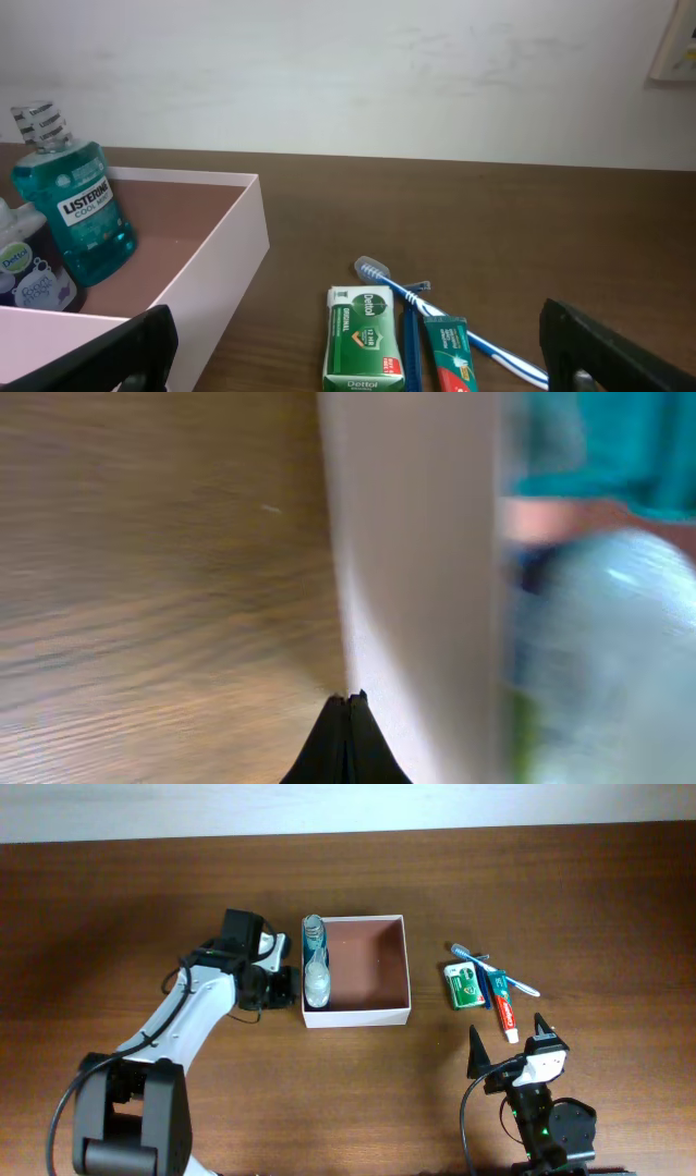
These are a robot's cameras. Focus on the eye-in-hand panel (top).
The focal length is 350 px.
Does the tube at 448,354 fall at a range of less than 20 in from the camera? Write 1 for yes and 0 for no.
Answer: 1
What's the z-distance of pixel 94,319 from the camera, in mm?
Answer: Maybe 195 mm.
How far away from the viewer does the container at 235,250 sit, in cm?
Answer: Maybe 31.4 cm.
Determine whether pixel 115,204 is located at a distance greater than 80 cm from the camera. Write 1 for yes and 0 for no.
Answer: 0
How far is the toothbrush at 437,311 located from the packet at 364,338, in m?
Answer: Around 0.076 m.
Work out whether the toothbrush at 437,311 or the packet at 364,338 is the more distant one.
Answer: The toothbrush is the farther one.
